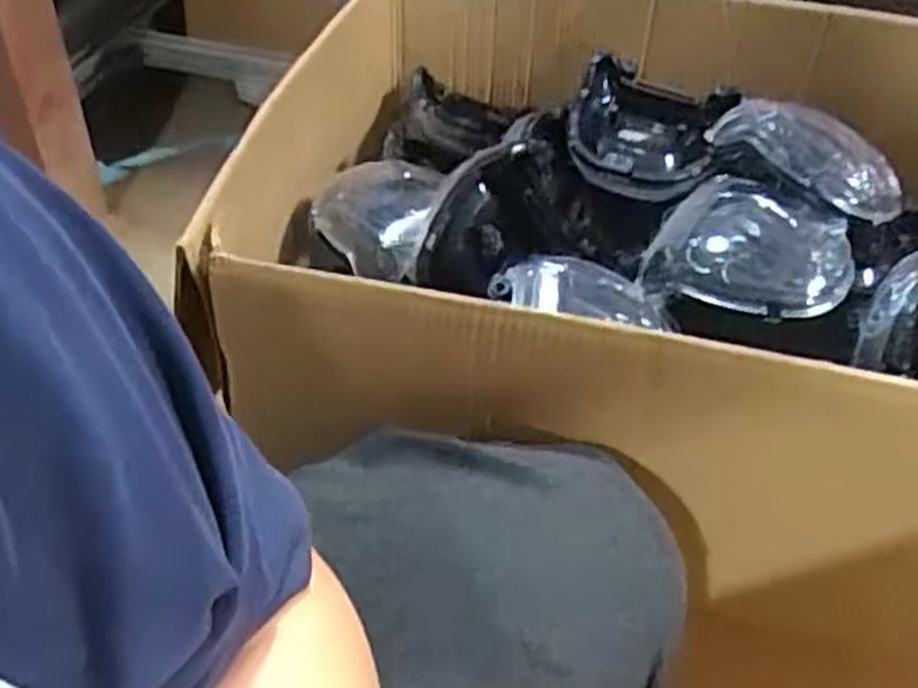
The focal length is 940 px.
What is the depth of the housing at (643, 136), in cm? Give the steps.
Opposite edges: (567, 112), (711, 157)
True span ≈ 12.2 cm
Apparent span = √((711 - 567)² + (157 - 112)²) = 151 px
Depth = focal length × true span / apparent span = 940 × 12.2 / 151 = 75.9 cm
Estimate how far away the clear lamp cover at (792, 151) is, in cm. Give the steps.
Opposite edges: (719, 118), (902, 211)
True span ≈ 15.6 cm
Apparent span = √((902 - 719)² + (211 - 118)²) = 205 px
Depth = focal length × true span / apparent span = 940 × 15.6 / 205 = 71.5 cm
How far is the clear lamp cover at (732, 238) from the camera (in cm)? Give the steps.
Opposite edges: (653, 238), (855, 278)
True span ≈ 14.7 cm
Apparent span = √((855 - 653)² + (278 - 238)²) = 206 px
Depth = focal length × true span / apparent span = 940 × 14.7 / 206 = 67.1 cm
